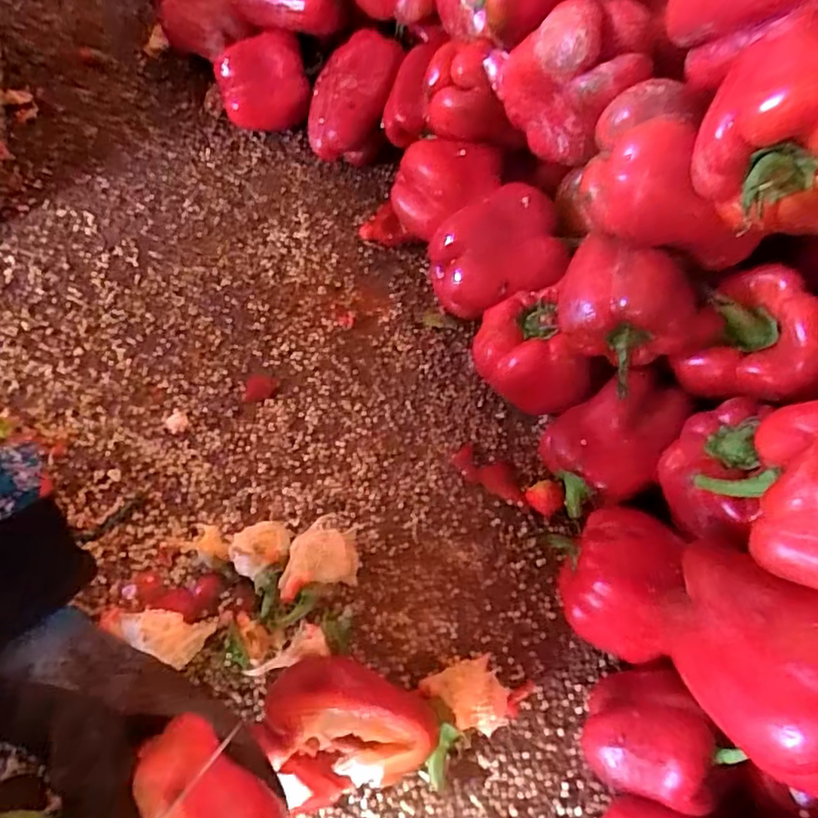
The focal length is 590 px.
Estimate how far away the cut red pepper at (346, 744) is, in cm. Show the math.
Edge pixels: (274, 768), (427, 698)
Real span ≈ 10.3 cm
Span in pixels = √((427 - 274)² + (768 - 698)²) = 168 px
Distance from the camera = focal length · real span / span in pixels = 590 · 10.3 / 168 = 36.2 cm
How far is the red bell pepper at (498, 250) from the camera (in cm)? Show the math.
Edge pixels: (430, 279), (556, 222)
Real span ≈ 11.7 cm
Span in pixels = √((556 - 430)² + (279 - 222)²) = 138 px
Distance from the camera = focal length · real span / span in pixels = 590 · 11.7 / 138 = 50.0 cm
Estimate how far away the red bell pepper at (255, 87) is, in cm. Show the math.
Edge pixels: (263, 31), (262, 132)
Real span ≈ 10.3 cm
Span in pixels = √((263 - 262)² + (132 - 31)²) = 101 px
Distance from the camera = focal length · real span / span in pixels = 590 · 10.3 / 101 = 60.2 cm
